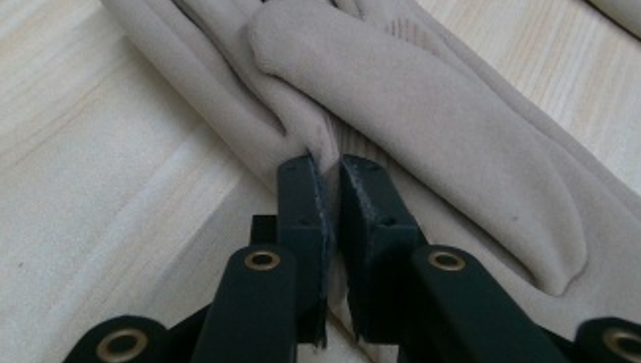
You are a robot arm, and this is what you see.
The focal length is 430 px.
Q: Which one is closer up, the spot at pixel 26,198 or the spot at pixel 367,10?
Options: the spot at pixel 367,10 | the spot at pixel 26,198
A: the spot at pixel 26,198
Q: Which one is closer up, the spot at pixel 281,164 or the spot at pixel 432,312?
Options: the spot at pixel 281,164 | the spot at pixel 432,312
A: the spot at pixel 432,312
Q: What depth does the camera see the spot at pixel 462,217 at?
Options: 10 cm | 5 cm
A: 10 cm
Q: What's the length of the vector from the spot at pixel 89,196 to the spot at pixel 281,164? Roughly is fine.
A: 5 cm
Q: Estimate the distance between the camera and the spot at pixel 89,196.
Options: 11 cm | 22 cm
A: 11 cm
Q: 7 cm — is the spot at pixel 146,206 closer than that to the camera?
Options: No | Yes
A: No
